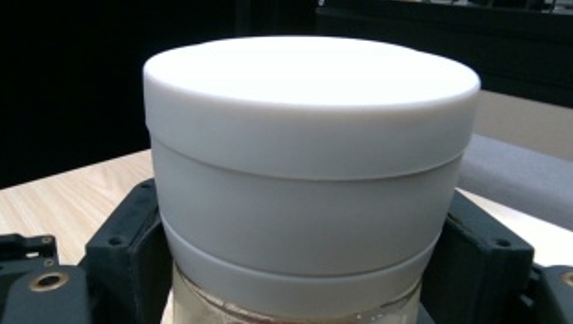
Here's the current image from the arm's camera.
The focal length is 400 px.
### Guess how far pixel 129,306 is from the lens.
About 0.07 meters

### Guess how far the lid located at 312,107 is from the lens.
About 0.05 meters

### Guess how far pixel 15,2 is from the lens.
About 1.04 meters

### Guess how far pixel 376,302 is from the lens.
About 0.07 meters

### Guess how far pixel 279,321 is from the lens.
About 0.07 meters

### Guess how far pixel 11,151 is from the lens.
About 1.14 meters

